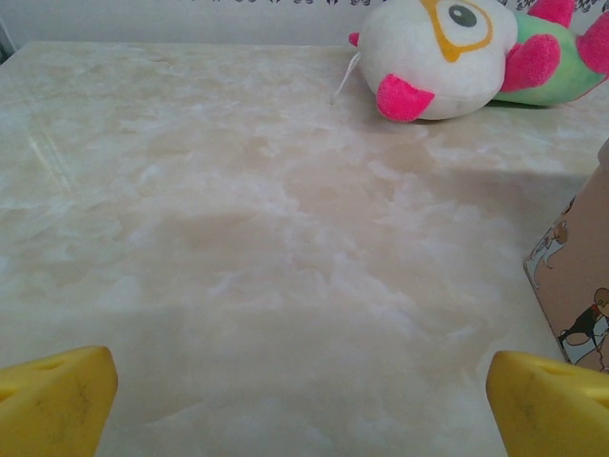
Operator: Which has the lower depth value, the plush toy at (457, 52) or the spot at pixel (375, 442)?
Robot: the spot at pixel (375, 442)
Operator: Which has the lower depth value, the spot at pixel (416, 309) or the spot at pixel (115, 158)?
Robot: the spot at pixel (416, 309)
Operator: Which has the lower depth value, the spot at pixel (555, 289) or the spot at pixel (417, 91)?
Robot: the spot at pixel (555, 289)
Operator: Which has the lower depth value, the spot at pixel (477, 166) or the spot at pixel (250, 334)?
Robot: the spot at pixel (250, 334)
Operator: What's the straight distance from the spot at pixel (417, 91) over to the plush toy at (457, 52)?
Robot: 3.4 cm
